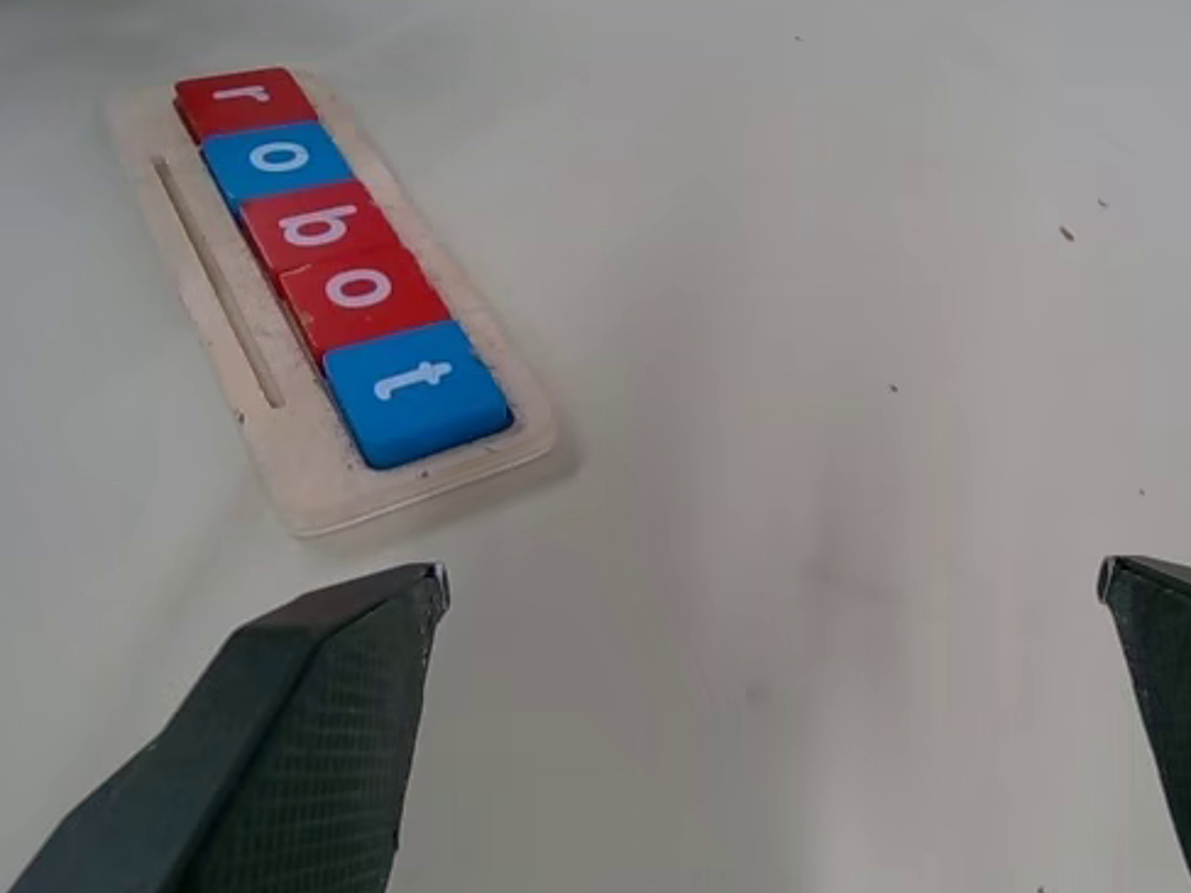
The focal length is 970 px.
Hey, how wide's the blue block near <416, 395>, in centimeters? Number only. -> 3.1
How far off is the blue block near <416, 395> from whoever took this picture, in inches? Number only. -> 7.8
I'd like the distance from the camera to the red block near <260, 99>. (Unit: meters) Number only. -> 0.252
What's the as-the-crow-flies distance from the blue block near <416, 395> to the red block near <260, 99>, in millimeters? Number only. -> 118
